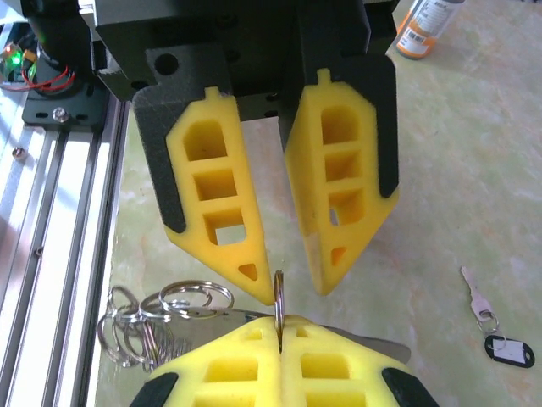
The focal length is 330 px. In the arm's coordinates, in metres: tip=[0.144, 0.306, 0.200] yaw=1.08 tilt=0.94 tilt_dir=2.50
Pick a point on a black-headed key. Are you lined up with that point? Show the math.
Black-headed key: at (506, 350)
Going straight down, the gripper lands at: (232, 365)
Error right in the image ~ 0.248 m
Error up in the image ~ 0.009 m
Image right, in the arm's axes = (cos(yaw), sin(yaw)) = (cos(1.08), sin(1.08)) = (0.471, 0.882)
Image up, in the arm's axes = (-sin(yaw), cos(yaw)) = (-0.882, 0.471)
Move = error right * image right + error up * image up = 0.248 * (0.471, 0.882) + 0.009 * (-0.882, 0.471) = (0.109, 0.223) m
Target = tip + move = (0.144, 0.306) + (0.109, 0.223) = (0.253, 0.529) m
Distance to move = sqrt(0.109**2 + 0.223**2) = 0.248 m
Lined up (within 0.02 m)? 0.248 >= 0.02, so no
